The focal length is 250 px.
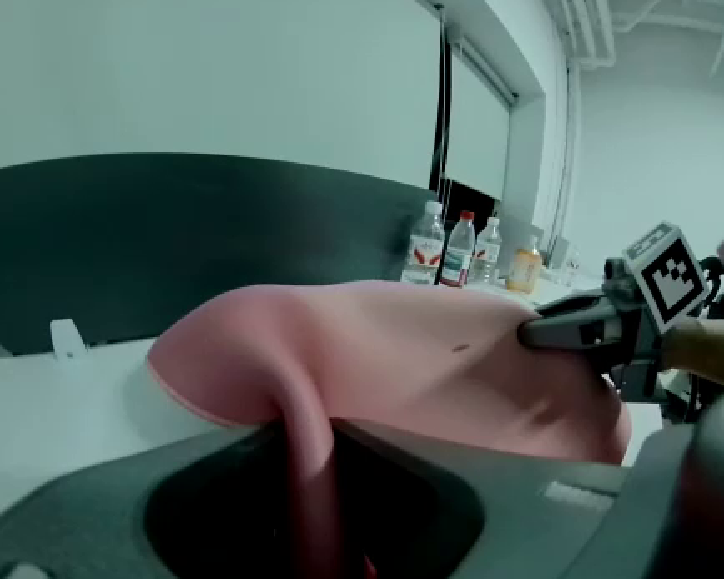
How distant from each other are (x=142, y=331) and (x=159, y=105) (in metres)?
0.397

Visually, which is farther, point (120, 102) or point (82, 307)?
point (120, 102)

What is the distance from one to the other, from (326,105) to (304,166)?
0.306m

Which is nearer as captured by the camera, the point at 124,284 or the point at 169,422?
the point at 169,422

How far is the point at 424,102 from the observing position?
2.380 ft

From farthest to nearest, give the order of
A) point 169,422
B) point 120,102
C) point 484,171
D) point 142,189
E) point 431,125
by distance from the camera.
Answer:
point 484,171 > point 431,125 > point 120,102 > point 142,189 > point 169,422

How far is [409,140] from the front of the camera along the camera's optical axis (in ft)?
2.400

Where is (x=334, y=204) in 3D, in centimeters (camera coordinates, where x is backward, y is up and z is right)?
(-39.6, 13.8, -4.1)

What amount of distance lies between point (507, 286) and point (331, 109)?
0.824 metres

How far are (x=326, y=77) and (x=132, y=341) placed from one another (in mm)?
668

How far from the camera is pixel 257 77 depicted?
0.395 metres

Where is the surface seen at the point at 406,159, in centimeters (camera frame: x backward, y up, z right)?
(-74.3, 39.7, 14.6)

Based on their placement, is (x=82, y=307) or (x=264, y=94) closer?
(x=82, y=307)

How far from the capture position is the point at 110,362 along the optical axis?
0.706ft

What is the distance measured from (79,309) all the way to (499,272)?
47.50 inches

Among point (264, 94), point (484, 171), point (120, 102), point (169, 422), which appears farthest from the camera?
point (484, 171)

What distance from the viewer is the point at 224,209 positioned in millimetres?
288

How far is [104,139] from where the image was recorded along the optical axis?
252mm

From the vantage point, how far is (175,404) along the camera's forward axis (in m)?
0.202

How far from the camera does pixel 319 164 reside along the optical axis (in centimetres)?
55.6

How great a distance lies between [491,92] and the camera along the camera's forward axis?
1089 millimetres

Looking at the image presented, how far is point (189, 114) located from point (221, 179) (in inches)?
9.26

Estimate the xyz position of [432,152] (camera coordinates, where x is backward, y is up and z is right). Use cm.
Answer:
(-82.4, 46.6, 25.6)
